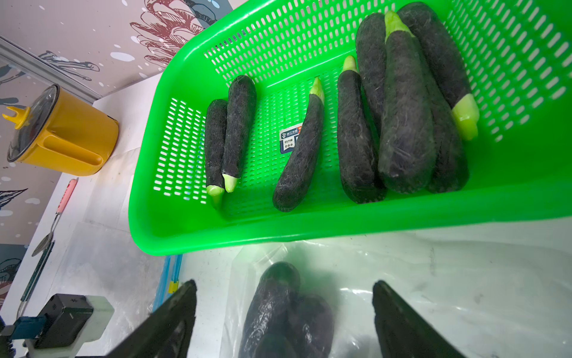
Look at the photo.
(1) In gripper coordinates, how is the green basket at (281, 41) offset from the fingertips, in millimeters? A rough figure will do. Return JSON. Count right and down and forward as positive.
Solution: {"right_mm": -7, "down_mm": -118, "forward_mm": 248}
